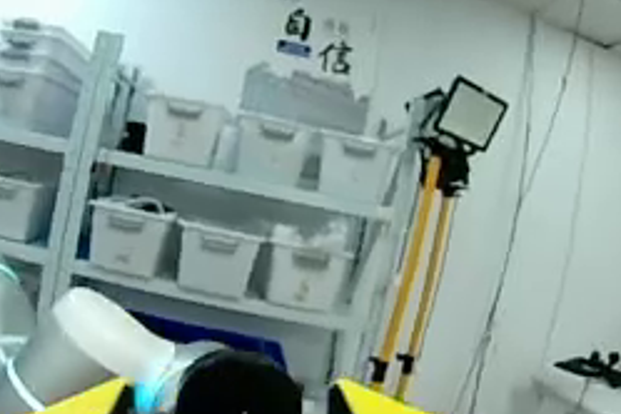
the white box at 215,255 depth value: 178 cm
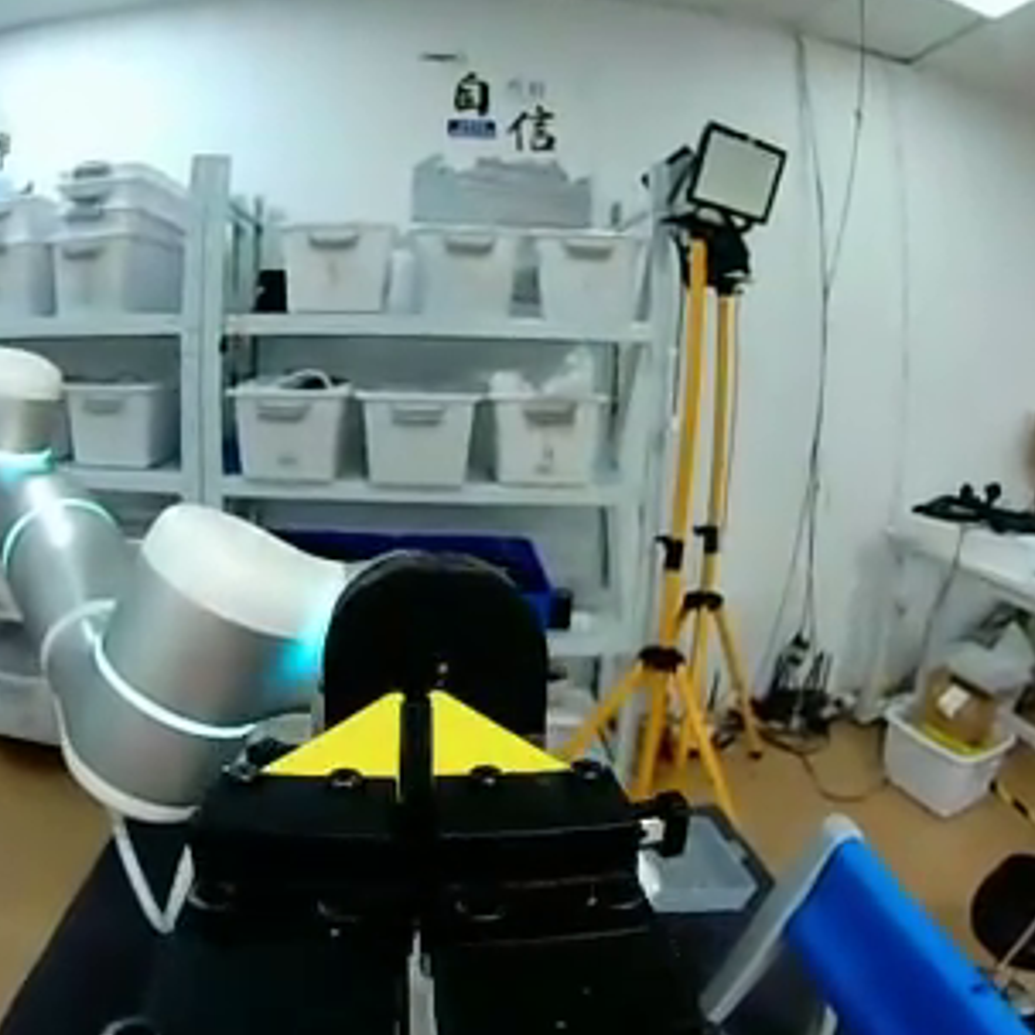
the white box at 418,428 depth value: 173 cm
